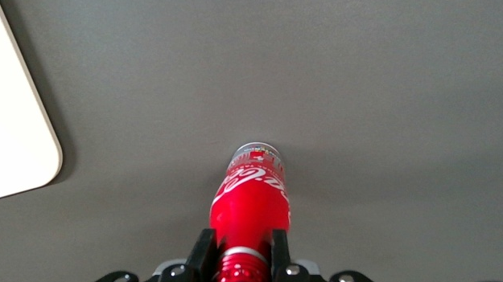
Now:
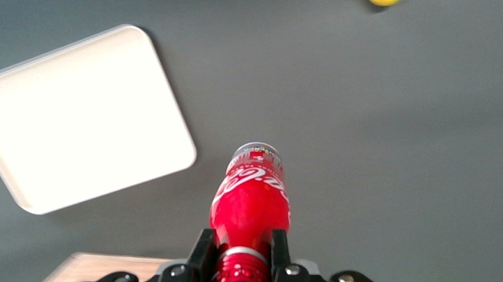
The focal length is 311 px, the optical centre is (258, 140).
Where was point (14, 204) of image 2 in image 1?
out of view
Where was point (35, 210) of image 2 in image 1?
out of view
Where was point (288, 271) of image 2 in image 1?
on the gripper
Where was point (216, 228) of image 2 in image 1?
moved
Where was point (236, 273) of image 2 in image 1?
moved
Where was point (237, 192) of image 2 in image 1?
moved
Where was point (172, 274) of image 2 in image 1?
on the gripper
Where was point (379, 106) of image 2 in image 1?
[408, 83]
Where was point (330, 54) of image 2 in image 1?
out of view
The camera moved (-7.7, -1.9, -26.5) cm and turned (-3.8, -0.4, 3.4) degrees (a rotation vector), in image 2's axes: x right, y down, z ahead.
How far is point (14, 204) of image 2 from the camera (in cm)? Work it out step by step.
In image 1: out of view, so can't triangulate
Estimated depth ≈ 60.4 cm
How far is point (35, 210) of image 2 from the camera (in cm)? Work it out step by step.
In image 1: out of view, so can't triangulate
Estimated depth ≈ 60.6 cm
